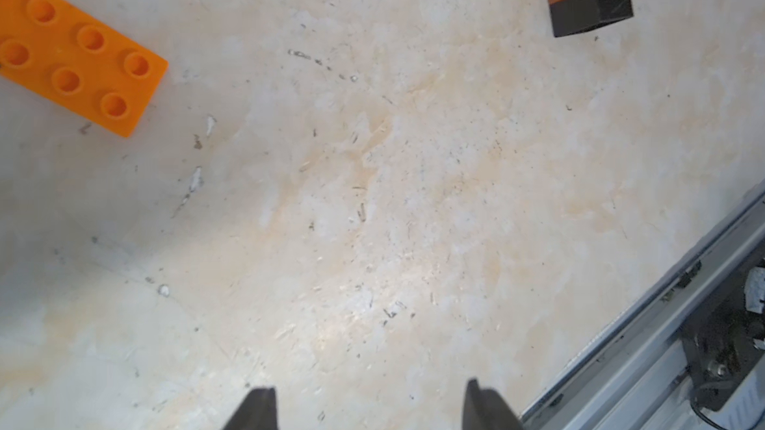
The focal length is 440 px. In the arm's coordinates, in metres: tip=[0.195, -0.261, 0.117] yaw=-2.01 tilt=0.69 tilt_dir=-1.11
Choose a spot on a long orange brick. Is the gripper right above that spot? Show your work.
Long orange brick: at (45, 46)
Where the gripper would land: (251, 294)
Gap right in the picture ≈ -0.073 m
Gap up in the picture ≈ 0.088 m
Picture right, in the arm's axes = (cos(yaw), sin(yaw)) = (cos(-2.01), sin(-2.01)) = (-0.425, -0.905)
Picture up, in the arm's axes = (-sin(yaw), cos(yaw)) = (0.905, -0.425)
Move = gap right · picture right + gap up · picture up = -0.073 · (-0.425, -0.905) + 0.088 · (0.905, -0.425) = (0.111, 0.029) m
New position = tip + move = (0.195, -0.261) + (0.111, 0.029) = (0.306, -0.232) m
Length of the move = √(0.111² + 0.029²) = 0.115 m
Lined up (within 0.02 m)? 0.115 ≥ 0.02, so no
